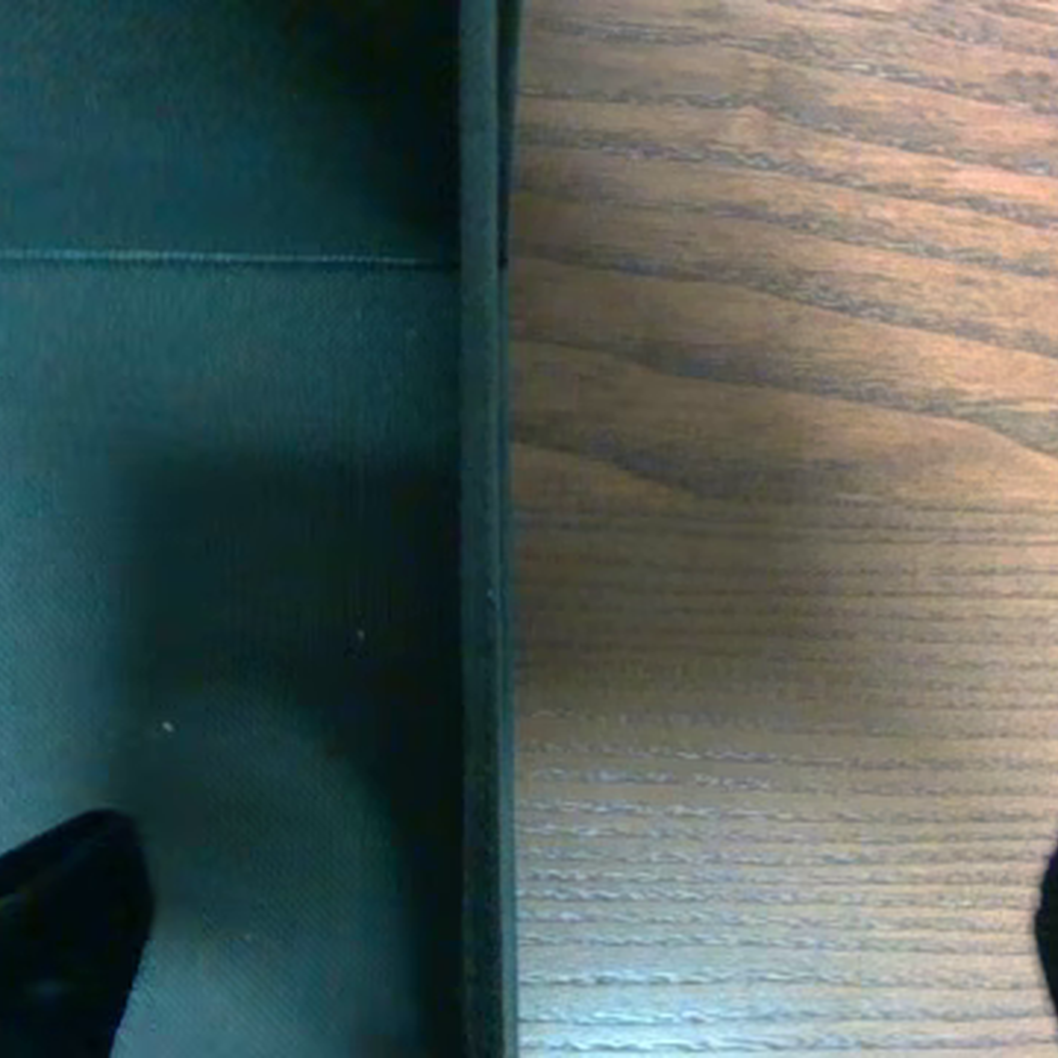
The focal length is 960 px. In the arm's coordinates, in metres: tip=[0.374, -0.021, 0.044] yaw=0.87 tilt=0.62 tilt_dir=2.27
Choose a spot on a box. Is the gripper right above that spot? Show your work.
Box: pixel (72, 377)
Going straight down, the gripper lands at: (535, 802)
Gap right in the image: about -0.075 m
Gap up in the image: about 0.065 m
Image right, in the arm's axes = (cos(yaw), sin(yaw)) = (cos(0.87), sin(0.87)) = (0.645, 0.764)
Image up, in the arm's axes = (-sin(yaw), cos(yaw)) = (-0.764, 0.645)
Move = gap right * image right + gap up * image up = -0.075 * (0.645, 0.764) + 0.065 * (-0.764, 0.645) = (-0.098, -0.015) m
Goal = tip + move = (0.374, -0.021) + (-0.098, -0.015) = (0.276, -0.036) m
Distance to move = sqrt((-0.098)^2 + (-0.015)^2) = 0.099 m
Lined up (within 0.02 m)? 0.099 >= 0.02, so no
